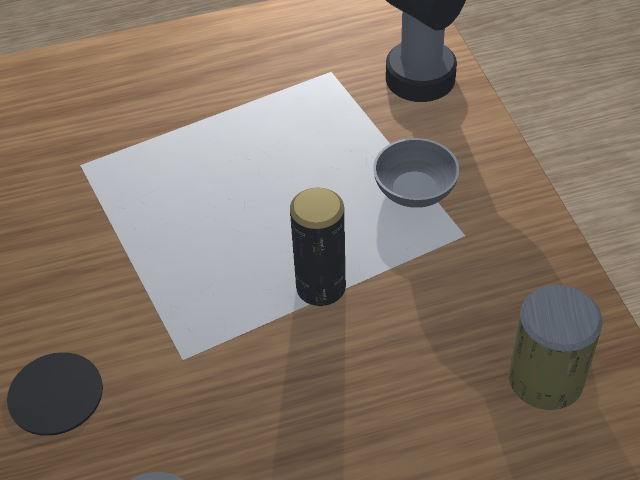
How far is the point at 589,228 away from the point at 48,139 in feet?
4.75

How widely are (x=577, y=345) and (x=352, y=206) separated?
13.75 inches

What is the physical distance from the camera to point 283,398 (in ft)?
3.37

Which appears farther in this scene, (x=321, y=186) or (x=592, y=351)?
(x=321, y=186)

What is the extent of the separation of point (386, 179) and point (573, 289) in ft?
1.00

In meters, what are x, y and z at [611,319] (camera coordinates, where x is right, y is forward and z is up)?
(0.301, 1.074, -0.082)

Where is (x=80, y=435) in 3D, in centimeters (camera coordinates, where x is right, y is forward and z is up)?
(-23.2, 100.6, -18.9)

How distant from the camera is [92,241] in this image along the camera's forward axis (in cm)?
116.5

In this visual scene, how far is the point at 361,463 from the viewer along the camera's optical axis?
3.207 feet

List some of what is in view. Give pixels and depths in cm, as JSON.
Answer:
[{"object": "bowl", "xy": [416, 172], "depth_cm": 121.1}]

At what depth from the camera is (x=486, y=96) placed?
1297 mm

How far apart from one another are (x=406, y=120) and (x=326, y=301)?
300mm

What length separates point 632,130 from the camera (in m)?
2.56

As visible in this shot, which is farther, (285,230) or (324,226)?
(285,230)

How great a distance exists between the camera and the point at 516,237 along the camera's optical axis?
1149mm

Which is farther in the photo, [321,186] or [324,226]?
[321,186]

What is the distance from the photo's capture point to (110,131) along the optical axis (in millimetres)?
1278

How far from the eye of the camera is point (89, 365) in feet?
3.46
